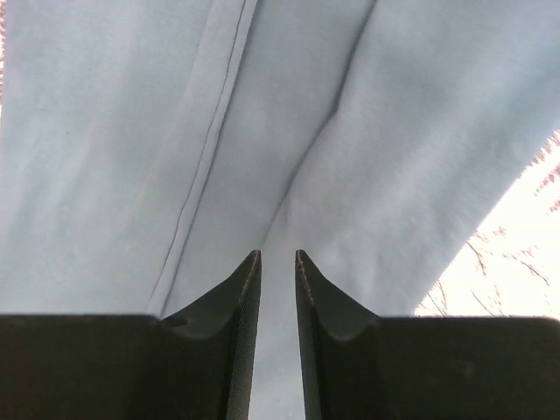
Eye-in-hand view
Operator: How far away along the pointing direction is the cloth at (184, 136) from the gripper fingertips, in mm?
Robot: Something like 72 millimeters.
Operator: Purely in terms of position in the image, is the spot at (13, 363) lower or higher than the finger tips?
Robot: In the image, the spot at (13, 363) appears lower than the finger tips.
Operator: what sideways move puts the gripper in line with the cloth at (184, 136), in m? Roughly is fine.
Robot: 0.05 meters to the left, approximately.
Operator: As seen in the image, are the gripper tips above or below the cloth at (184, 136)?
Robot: In the image, the gripper tips are below the cloth at (184, 136).
